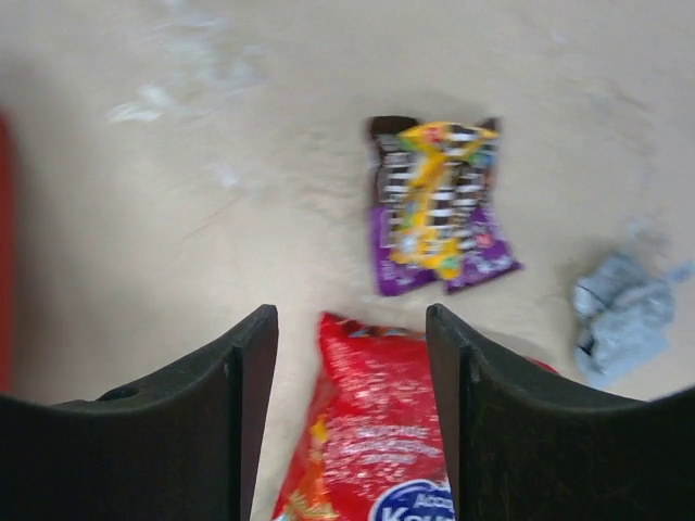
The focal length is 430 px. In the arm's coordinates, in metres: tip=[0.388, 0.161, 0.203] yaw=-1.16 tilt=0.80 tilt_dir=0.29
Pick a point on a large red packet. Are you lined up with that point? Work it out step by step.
Large red packet: at (380, 435)
Spot straight below the gripper: (325, 263)
Gap right in the image: about 0.033 m
Gap up in the image: about -0.116 m
Image right, in the arm's axes = (cos(yaw), sin(yaw)) = (cos(-1.16), sin(-1.16)) = (0.399, -0.917)
Image up, in the arm's axes = (-sin(yaw), cos(yaw)) = (0.917, 0.399)
Move = gap right * image right + gap up * image up = 0.033 * (0.399, -0.917) + (-0.116) * (0.917, 0.399) = (-0.093, -0.077) m
Target = tip + move = (0.388, 0.161) + (-0.093, -0.077) = (0.295, 0.084) m
Length of the move = sqrt((-0.093)^2 + (-0.077)^2) = 0.121 m
Lined up (within 0.02 m)? 0.121 >= 0.02, so no
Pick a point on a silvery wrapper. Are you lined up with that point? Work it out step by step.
Silvery wrapper: at (621, 316)
Spot straight below the gripper: (325, 263)
Gap right in the image: about 0.238 m
Gap up in the image: about -0.046 m
Image right, in the arm's axes = (cos(yaw), sin(yaw)) = (cos(-1.16), sin(-1.16)) = (0.399, -0.917)
Image up, in the arm's axes = (-sin(yaw), cos(yaw)) = (0.917, 0.399)
Move = gap right * image right + gap up * image up = 0.238 * (0.399, -0.917) + (-0.046) * (0.917, 0.399) = (0.053, -0.237) m
Target = tip + move = (0.388, 0.161) + (0.053, -0.237) = (0.441, -0.076) m
Length of the move = sqrt(0.053^2 + (-0.237)^2) = 0.243 m
Lined up (within 0.02 m)? 0.243 >= 0.02, so no
